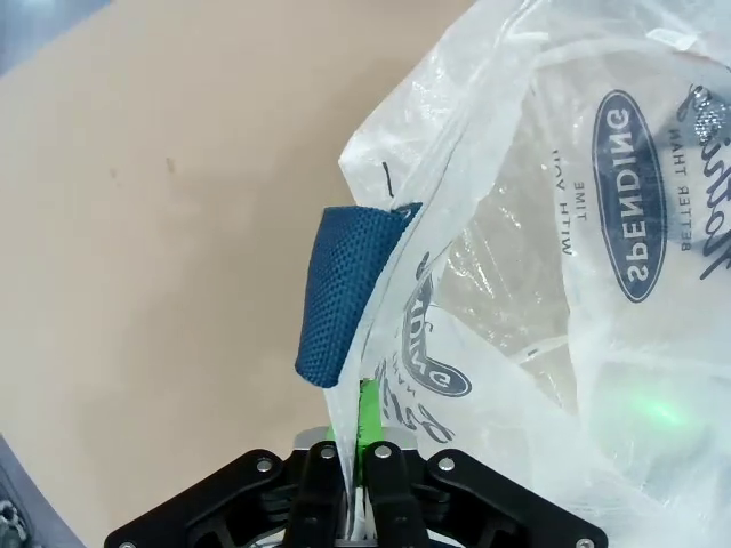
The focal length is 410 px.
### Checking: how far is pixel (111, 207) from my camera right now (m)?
0.326

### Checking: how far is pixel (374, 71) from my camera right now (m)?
0.332

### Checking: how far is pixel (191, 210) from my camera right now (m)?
0.339

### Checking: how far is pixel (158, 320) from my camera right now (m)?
0.354

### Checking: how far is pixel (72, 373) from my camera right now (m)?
0.352

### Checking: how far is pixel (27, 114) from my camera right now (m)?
0.290

